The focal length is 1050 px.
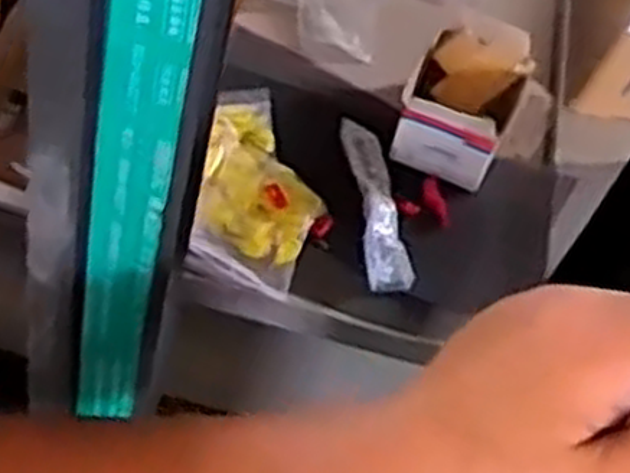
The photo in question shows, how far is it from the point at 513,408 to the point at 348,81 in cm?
82.9

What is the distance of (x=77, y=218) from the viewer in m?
0.376

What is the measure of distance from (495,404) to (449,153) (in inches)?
29.04

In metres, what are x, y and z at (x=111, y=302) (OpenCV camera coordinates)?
(-0.080, 0.026, 0.408)

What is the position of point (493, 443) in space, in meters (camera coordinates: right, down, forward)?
(0.048, 0.056, 0.295)

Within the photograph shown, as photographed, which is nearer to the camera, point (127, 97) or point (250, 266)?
point (127, 97)

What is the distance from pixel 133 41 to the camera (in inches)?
11.84

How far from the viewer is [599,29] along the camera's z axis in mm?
1223

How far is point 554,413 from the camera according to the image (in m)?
0.291

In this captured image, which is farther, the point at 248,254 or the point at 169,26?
the point at 248,254

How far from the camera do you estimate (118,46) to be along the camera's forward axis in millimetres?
304

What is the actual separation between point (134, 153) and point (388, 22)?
85.0 centimetres

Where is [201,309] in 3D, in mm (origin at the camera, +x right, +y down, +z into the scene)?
(-106, 68, 975)

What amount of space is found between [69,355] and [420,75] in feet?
2.281

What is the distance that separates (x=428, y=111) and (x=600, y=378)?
73.1 cm

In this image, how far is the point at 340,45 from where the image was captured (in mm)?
1131

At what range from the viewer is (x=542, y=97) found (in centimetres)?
112.9

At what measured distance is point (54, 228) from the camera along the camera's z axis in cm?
38.4

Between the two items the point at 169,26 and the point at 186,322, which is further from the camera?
the point at 186,322

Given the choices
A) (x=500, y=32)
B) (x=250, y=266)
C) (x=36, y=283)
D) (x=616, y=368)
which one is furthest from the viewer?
(x=500, y=32)

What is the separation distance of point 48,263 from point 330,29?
782 mm

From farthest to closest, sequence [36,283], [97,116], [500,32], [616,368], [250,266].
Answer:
[500,32]
[250,266]
[36,283]
[97,116]
[616,368]

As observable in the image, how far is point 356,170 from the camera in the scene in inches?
39.97
